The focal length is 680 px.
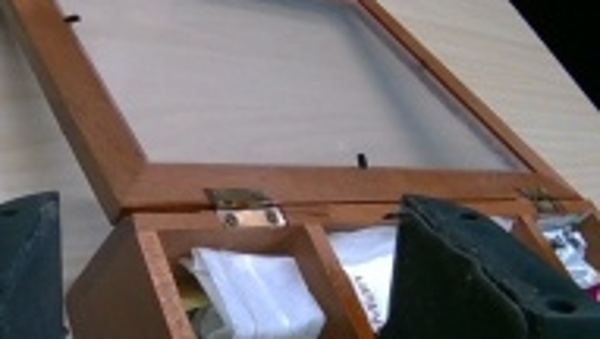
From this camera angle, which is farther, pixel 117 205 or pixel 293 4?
pixel 293 4

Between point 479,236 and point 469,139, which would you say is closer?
point 479,236

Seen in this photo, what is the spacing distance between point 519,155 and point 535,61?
28.4cm

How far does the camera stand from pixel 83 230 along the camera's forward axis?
22.8 cm

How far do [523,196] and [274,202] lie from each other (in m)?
0.148

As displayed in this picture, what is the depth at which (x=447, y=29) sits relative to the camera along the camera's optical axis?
1.818ft

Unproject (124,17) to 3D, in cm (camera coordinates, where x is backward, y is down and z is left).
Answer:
(-29.7, -6.7, 7.8)

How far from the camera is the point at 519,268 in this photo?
3.30 inches

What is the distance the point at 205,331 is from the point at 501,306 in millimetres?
131

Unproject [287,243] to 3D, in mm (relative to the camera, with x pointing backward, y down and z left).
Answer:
(-219, 24, 5)

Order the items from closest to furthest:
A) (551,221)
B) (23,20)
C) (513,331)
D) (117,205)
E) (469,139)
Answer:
(513,331)
(117,205)
(23,20)
(551,221)
(469,139)

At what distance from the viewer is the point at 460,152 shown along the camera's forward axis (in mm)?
365

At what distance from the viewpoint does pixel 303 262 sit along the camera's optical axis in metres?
0.217

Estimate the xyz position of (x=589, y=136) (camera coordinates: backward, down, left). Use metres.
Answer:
(-0.582, -0.024, -0.220)

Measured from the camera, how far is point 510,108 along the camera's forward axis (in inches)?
20.76

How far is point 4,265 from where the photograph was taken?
7.7 cm

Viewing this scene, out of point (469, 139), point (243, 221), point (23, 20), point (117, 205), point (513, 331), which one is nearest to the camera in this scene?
point (513, 331)

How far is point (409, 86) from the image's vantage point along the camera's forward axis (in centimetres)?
41.1

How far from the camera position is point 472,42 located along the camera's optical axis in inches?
22.33

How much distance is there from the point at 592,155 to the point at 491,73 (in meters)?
0.098

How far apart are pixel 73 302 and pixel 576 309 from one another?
0.162m

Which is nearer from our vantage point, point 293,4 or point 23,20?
point 23,20

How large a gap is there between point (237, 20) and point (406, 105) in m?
0.103
